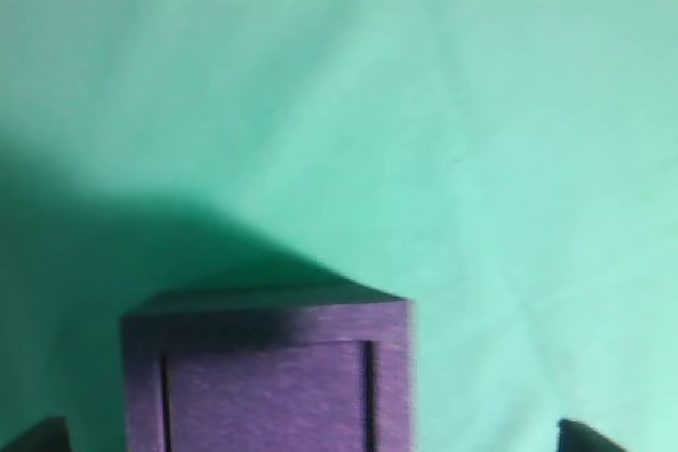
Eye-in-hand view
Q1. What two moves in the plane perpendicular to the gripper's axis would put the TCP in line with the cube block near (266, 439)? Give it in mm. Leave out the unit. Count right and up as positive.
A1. [-12, -44]

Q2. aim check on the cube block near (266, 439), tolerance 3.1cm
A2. No

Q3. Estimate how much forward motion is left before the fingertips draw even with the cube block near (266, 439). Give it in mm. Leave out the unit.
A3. 48

